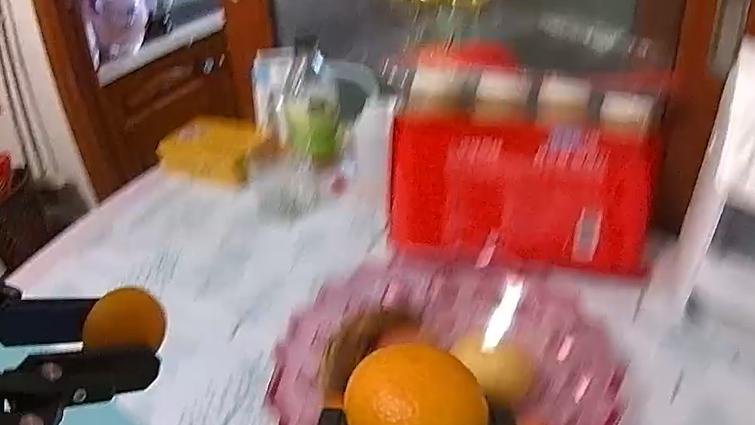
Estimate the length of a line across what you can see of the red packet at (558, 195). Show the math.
Actual span ≈ 28.2 cm
Opposite edges: (391, 179), (651, 205)
Span in pixels = √((651 - 391)² + (205 - 179)²) = 261 px
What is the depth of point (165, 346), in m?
0.497
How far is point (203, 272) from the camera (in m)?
0.581
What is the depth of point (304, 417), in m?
0.374
